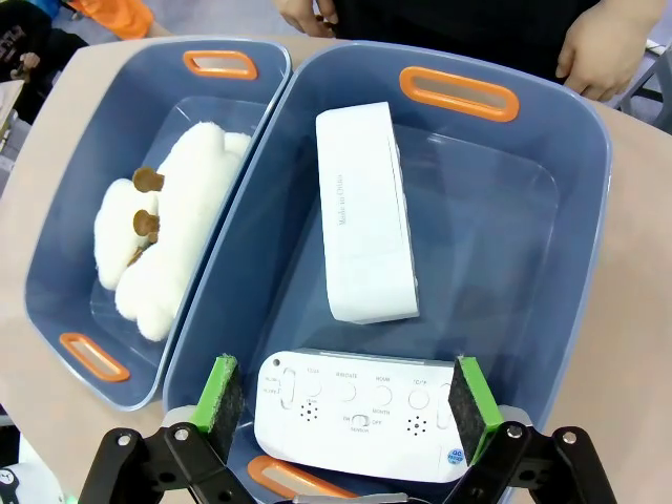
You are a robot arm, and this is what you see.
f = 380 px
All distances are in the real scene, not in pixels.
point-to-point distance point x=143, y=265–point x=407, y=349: 21.6 centimetres
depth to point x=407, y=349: 26.2 centimetres
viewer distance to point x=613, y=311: 22.8 centimetres
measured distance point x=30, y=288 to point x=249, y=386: 23.0 centimetres
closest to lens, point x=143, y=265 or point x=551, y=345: Point x=551, y=345
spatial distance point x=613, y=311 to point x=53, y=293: 48.6 centimetres
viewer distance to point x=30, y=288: 27.3 centimetres
